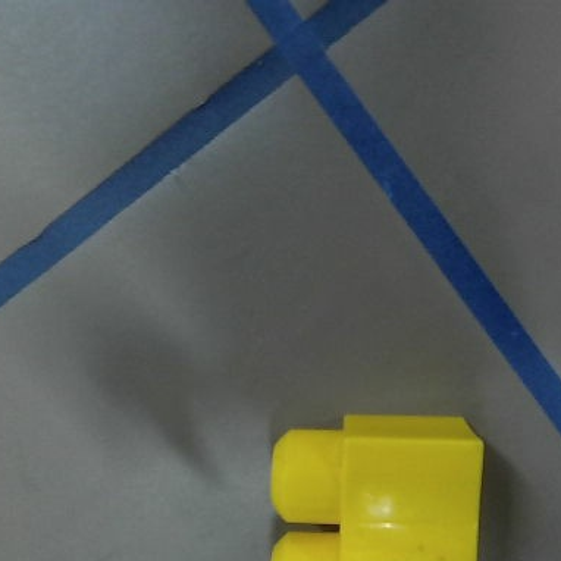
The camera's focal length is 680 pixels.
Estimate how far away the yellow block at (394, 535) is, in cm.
19.9
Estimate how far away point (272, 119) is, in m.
0.20
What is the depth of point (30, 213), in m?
0.20
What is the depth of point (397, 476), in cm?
18.5
